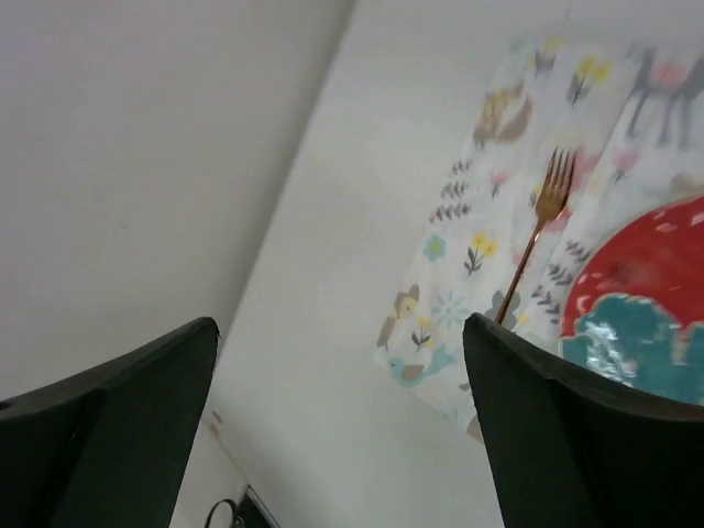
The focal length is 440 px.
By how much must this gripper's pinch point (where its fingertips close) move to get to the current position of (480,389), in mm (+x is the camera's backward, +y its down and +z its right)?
(18, 18, 43)

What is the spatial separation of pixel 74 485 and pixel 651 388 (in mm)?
345

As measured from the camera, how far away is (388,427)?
44.8 cm

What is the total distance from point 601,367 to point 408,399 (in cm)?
18.5

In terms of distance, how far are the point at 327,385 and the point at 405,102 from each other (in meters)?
0.339

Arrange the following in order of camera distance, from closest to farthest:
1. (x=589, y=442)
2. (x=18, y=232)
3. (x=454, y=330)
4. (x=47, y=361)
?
(x=589, y=442), (x=454, y=330), (x=18, y=232), (x=47, y=361)

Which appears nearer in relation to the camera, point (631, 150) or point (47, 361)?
point (631, 150)

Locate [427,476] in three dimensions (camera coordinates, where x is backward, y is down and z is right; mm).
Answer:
(-412, 200, 70)

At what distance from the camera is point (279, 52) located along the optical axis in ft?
1.839

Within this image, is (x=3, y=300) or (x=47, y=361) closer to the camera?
(x=3, y=300)

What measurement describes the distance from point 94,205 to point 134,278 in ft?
0.365

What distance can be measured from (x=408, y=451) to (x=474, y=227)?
23.0 cm

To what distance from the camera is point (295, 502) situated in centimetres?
52.0

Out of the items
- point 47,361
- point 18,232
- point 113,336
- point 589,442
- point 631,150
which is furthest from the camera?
point 113,336

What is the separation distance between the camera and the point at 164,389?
0.354 ft

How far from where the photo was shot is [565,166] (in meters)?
0.367

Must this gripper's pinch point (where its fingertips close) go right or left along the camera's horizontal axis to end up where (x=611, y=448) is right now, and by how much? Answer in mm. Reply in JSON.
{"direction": "right", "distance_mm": 43}

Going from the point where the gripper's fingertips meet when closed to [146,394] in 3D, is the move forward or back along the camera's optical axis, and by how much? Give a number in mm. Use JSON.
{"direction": "back", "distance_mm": 50}

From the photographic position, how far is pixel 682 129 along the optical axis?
12.40 inches

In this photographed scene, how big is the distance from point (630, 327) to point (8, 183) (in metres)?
0.579

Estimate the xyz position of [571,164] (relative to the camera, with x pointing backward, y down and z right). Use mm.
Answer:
(-363, -87, 183)

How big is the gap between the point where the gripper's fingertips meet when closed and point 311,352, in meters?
0.399

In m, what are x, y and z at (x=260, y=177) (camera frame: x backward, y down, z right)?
(-0.620, -0.128, -0.134)

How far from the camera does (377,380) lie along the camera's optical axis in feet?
1.527

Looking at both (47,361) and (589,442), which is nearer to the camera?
(589,442)

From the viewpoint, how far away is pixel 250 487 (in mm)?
576

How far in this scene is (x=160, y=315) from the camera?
1.996 ft
